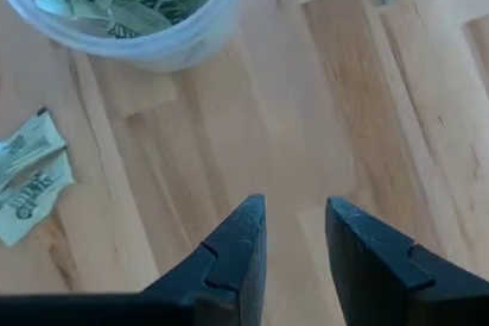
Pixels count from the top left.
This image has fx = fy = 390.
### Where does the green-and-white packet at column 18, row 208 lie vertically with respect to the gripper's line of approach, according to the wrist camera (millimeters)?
58 millimetres down

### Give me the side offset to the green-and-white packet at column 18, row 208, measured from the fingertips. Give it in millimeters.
155 millimetres to the left

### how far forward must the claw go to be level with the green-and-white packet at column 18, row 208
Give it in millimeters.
99 millimetres

